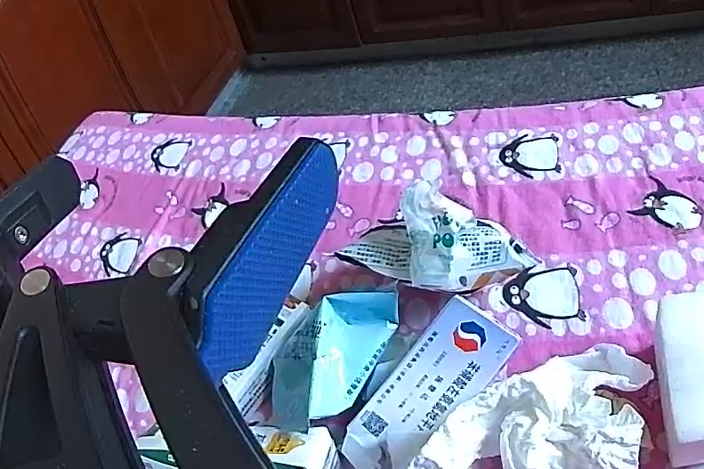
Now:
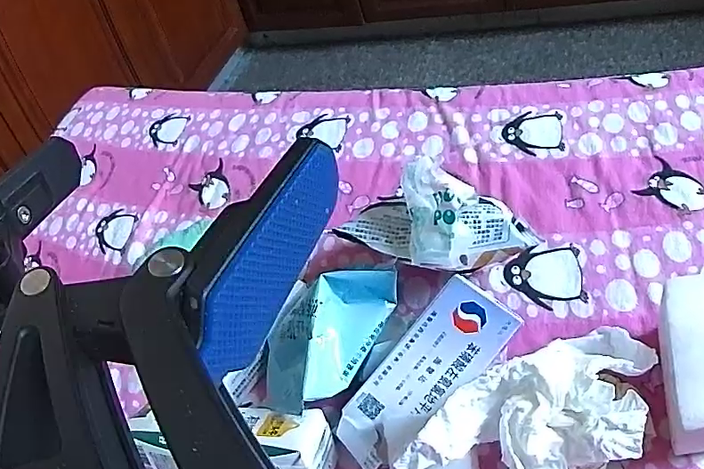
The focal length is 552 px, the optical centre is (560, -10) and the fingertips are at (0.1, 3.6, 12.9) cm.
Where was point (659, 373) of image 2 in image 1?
[655, 388]
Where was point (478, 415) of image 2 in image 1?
[479, 430]
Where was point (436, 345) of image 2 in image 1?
[437, 364]
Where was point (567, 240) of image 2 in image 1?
[564, 261]
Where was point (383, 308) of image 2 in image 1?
[385, 328]
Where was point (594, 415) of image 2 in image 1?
[591, 429]
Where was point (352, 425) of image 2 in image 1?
[357, 442]
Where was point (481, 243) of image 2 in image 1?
[480, 264]
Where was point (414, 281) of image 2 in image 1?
[415, 302]
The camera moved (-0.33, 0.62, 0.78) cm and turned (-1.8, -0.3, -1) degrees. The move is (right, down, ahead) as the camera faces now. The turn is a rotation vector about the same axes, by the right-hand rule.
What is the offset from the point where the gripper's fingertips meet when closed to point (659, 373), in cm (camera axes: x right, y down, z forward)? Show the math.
Match in image 1: (655, 388)
Lens distortion: noticeable, but triangulation still works here
Corrected for the turn = (655, 388) rotated by (1.8, 0.3, 1) degrees = (649, 364)
Disparity in x = 649 - 659 = -10 px
Pixels from centre = 649 - 560 = 89 px
Depth = (focal length * move right - pixels from centre * move ahead) / disparity = (552 * (-0.33) - 89 * 0.78) / (-10) = (-182.16 - 69.42) / (-10) = -251.58 / (-10) = 25.2 cm
Right of the camera ~ 5.5 cm
Down from the camera ~ 21.5 cm
Offset = (right, down, depth) - fingertips = (5.5, 21.5, 25.2) - (0.1, 3.6, 12.9) = (5.4, 17.9, 12.3) cm
Between the fingers? no
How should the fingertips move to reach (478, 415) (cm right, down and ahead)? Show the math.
Match in image 1: (479, 430)
Lens distortion: too large to triangulate
Depth by eye ~ 19.1 cm
Right of the camera ~ -3.7 cm
Down from the camera ~ 19.0 cm
Offset = (right, down, depth) - fingertips = (-3.7, 19.0, 19.1) - (0.1, 3.6, 12.9) = (-3.8, 15.4, 6.2) cm
Between the fingers? no
